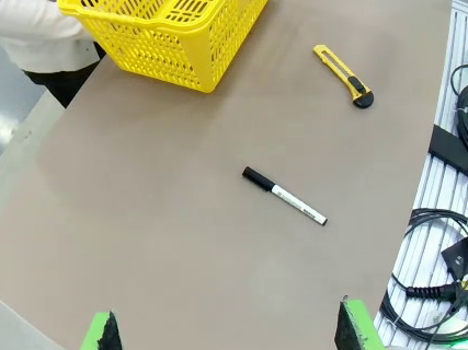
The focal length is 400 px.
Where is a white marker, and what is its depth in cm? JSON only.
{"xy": [251, 174], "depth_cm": 55.7}
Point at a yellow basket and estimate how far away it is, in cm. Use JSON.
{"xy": [170, 3], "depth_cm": 72.7}
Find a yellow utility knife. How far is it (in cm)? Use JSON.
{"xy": [363, 97], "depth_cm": 57.8}
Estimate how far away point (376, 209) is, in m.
0.52
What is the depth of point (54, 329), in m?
0.52
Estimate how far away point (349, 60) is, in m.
0.62
